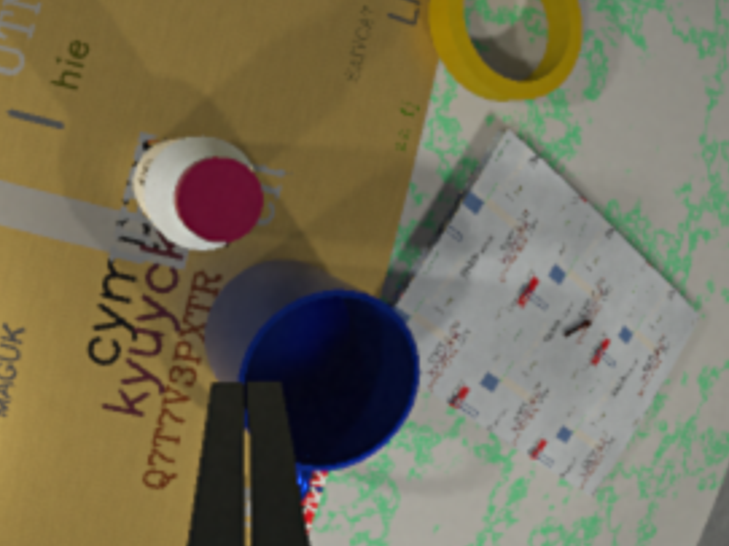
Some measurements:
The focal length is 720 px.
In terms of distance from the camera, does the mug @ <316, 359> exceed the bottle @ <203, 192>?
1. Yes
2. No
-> 1.
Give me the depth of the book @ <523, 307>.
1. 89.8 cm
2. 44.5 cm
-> 2.
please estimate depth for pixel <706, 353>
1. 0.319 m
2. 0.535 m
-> 2.
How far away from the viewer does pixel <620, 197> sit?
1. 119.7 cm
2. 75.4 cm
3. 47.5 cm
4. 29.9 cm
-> 3.
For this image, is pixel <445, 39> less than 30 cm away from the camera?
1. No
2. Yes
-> 1.
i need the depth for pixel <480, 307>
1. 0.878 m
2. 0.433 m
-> 2.
